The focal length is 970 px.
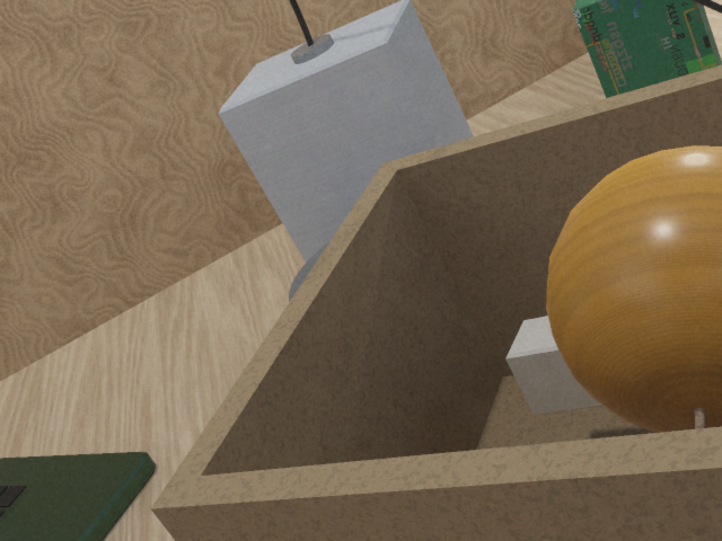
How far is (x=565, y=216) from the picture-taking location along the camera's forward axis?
1.291 feet

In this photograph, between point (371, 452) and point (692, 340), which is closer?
point (692, 340)

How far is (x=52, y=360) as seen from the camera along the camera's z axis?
760 millimetres

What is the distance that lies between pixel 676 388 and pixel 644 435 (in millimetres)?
40

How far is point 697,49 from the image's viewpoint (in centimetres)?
60.5

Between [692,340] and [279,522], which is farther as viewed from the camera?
[279,522]

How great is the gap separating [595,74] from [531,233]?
36.6 centimetres

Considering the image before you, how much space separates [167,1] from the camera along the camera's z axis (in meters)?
0.829

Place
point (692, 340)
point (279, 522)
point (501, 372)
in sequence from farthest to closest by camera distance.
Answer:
point (501, 372)
point (279, 522)
point (692, 340)

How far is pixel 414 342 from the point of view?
0.395 meters

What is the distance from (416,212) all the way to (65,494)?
0.272 m

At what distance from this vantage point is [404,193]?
411 mm

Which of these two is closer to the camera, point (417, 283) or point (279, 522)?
point (279, 522)

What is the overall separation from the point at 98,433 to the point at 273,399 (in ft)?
1.106

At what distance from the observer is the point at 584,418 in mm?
406

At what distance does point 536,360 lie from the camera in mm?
343

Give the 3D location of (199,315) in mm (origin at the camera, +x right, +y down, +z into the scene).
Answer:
(-117, 32, 699)

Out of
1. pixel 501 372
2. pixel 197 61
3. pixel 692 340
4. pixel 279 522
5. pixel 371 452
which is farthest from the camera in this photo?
pixel 197 61

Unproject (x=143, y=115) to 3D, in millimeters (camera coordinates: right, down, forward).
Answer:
(-193, -138, 859)

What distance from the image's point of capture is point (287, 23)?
856mm

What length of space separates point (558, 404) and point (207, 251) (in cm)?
61.1

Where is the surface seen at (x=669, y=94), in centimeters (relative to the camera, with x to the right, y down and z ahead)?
(11.1, -6.4, 34.8)

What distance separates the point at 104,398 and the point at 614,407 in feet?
1.514
